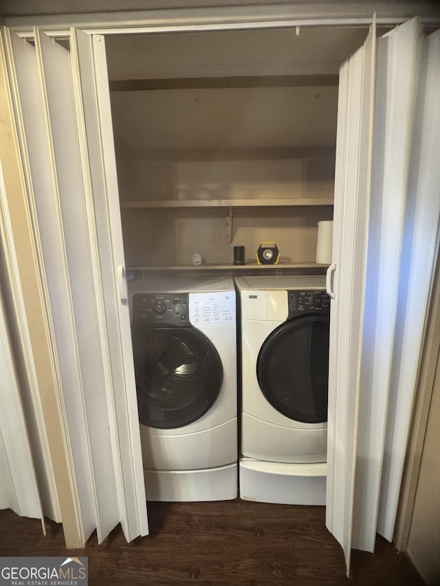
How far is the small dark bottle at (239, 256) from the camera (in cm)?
162.1
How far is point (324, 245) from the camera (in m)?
1.47
